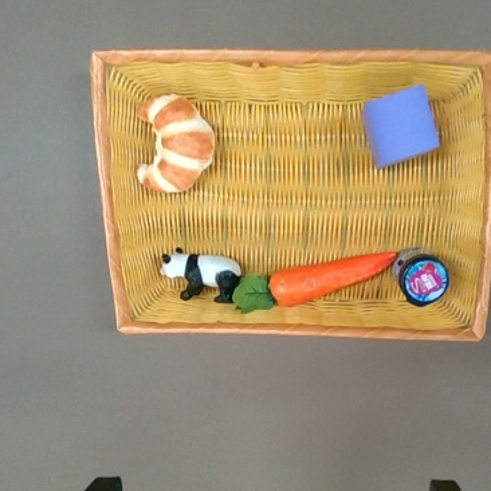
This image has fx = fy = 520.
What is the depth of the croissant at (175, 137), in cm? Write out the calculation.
Real span ≈ 9.7 cm
Edge pixels: (175, 95), (175, 192)
Span in pixels = 192 - 95 = 97 px
Depth = focal length · real span / span in pixels = 520 · 9.7 / 97 = 52.0 cm
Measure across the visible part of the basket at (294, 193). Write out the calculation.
Real span ≈ 27.8 cm
Edge pixels: (294, 51), (294, 333)
Span in pixels = 333 - 51 = 282 px
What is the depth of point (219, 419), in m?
0.644
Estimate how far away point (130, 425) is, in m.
0.650
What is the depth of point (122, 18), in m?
0.552
